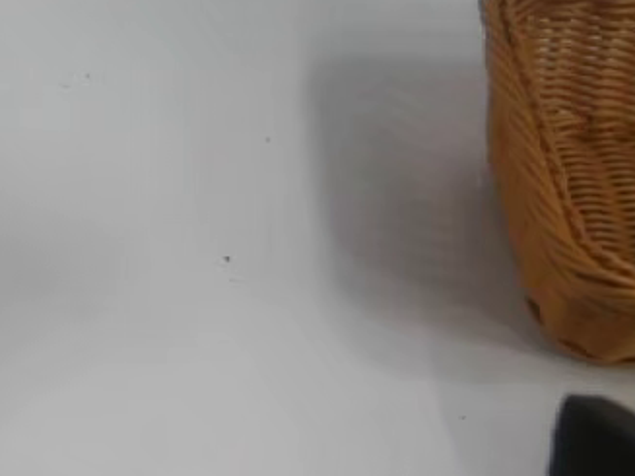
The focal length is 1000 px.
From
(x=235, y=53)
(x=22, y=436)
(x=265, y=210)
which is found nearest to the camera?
(x=22, y=436)

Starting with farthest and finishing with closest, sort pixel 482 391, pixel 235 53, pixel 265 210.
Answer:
1. pixel 235 53
2. pixel 265 210
3. pixel 482 391

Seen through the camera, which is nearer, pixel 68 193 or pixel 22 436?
pixel 22 436

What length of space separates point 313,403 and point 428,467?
0.051 meters

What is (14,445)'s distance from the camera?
36.9 cm

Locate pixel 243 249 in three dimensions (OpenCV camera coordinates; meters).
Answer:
(-0.033, 0.005, 0.451)

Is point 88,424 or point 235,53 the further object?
point 235,53

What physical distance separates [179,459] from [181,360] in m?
0.045

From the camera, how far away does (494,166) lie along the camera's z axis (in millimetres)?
475

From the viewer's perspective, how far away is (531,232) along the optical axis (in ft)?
1.356

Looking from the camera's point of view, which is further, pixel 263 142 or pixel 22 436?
pixel 263 142

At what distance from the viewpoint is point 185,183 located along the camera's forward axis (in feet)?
1.551

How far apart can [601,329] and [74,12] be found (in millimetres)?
328

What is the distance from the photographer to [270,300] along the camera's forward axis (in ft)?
1.422

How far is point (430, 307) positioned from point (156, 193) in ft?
0.449

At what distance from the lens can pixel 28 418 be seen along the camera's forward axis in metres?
0.377

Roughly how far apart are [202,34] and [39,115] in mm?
109

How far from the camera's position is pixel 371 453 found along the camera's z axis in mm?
391

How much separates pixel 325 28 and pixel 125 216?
0.600 ft

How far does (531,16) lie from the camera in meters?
0.498

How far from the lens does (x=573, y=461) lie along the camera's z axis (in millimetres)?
118

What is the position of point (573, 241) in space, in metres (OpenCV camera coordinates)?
(0.093, 0.002, 0.375)

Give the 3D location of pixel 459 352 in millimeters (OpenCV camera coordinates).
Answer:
(60, 49, 429)
